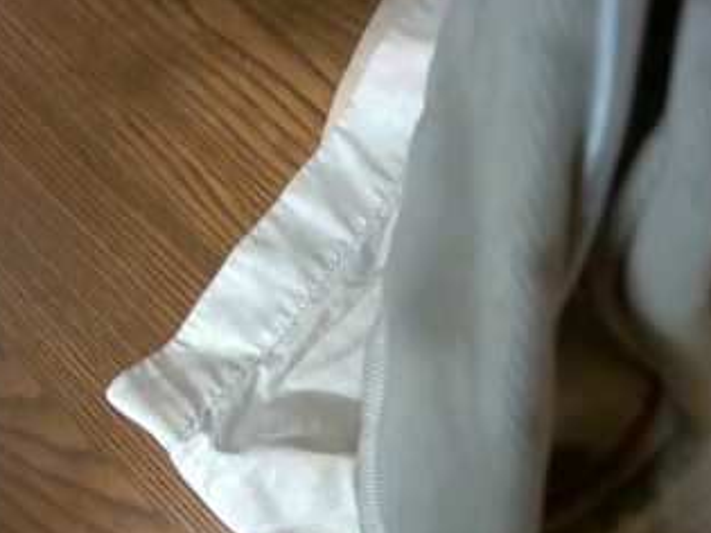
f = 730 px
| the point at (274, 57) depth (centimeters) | 23.8 |
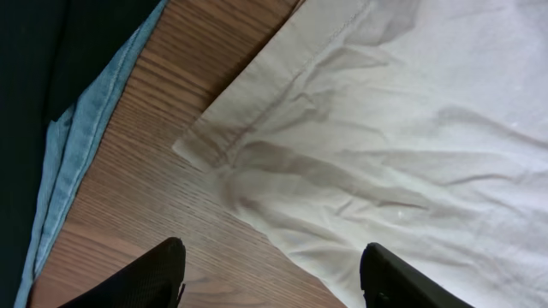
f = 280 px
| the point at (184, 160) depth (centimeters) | 21.3 |
